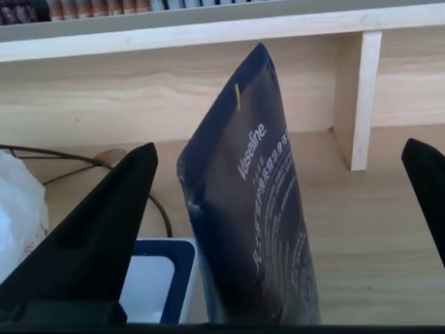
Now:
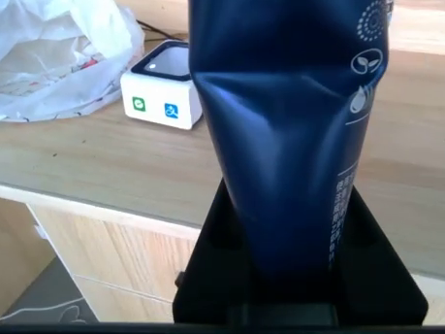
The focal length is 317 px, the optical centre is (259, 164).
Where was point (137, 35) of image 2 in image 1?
[26, 211]
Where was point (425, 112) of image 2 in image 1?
out of view
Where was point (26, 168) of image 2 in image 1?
out of view
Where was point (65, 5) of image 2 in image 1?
out of view
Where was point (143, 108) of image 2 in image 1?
out of view
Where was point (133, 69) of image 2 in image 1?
out of view
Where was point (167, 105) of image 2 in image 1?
out of view
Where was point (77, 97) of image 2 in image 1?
out of view
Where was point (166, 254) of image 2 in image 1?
out of view
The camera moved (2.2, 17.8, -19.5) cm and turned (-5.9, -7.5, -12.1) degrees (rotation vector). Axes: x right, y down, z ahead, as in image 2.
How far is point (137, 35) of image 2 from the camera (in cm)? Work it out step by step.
In image 1: (26, 211)
Lens distortion: small
Corrected for the turn = (26, 211) rotated by (5.9, 7.5, 12.1) degrees = (84, 134)
Shift in y = 134 - 35 = 99 px
Pixels from centre = 134 - 164 = -30 px
Depth = (focal length * move down - pixels from centre * move ahead) / shift = (317 * 17.8 - (-30) * (-19.5)) / 99 = (5642.6 - 585) / 99 = 5057.6 / 99 = 51.1 cm
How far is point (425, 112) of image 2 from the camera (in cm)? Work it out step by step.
In image 1: out of view, so can't triangulate
Depth: about 42.8 cm
